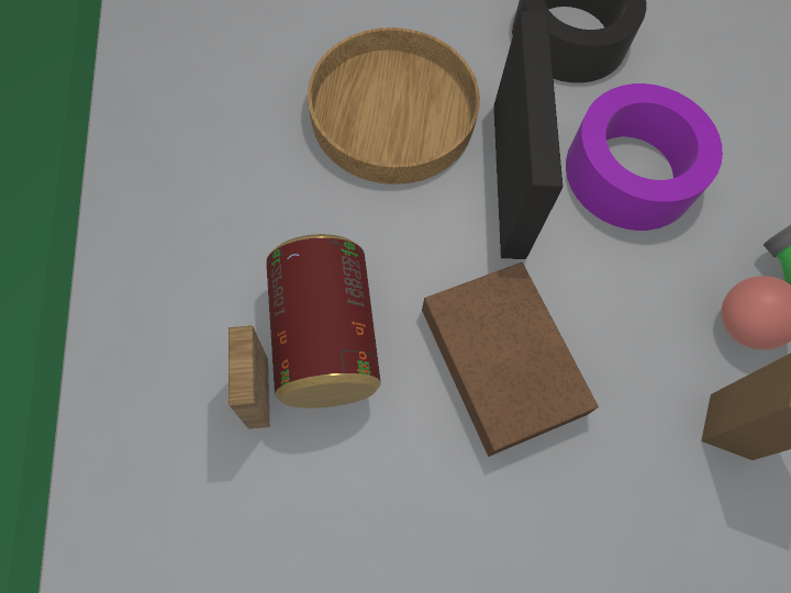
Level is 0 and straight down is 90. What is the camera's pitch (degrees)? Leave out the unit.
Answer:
67
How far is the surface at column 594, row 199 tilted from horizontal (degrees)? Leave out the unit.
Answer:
90
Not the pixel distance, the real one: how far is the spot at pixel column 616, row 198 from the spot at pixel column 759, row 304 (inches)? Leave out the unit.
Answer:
5.2
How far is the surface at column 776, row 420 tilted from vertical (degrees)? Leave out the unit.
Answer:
0
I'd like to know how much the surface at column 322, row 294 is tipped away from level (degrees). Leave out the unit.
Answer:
5
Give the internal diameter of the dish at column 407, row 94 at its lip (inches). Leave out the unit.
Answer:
5.6
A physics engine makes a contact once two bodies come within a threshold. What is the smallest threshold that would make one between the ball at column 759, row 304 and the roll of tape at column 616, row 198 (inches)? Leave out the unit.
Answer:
2.9
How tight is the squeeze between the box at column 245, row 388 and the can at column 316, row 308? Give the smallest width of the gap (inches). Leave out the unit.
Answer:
0.3
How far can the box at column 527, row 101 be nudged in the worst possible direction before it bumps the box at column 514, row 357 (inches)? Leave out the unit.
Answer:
0.6
